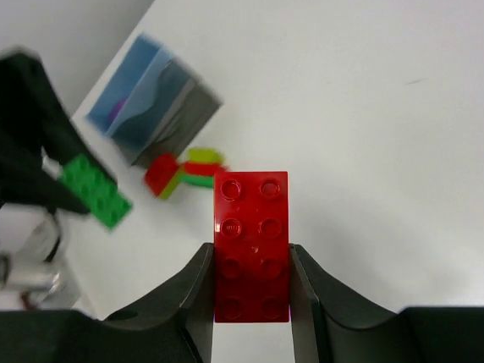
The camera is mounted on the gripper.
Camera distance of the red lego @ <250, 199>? I'd say 13.9 cm.
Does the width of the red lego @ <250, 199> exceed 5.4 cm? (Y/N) N
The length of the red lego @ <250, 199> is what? It's about 6.3 cm long.
